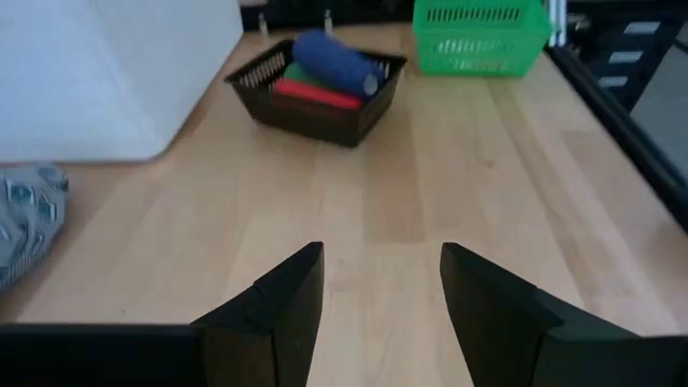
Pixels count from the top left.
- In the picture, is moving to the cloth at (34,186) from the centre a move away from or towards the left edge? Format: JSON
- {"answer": "towards"}
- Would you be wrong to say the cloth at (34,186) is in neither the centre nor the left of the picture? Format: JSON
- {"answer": "yes"}
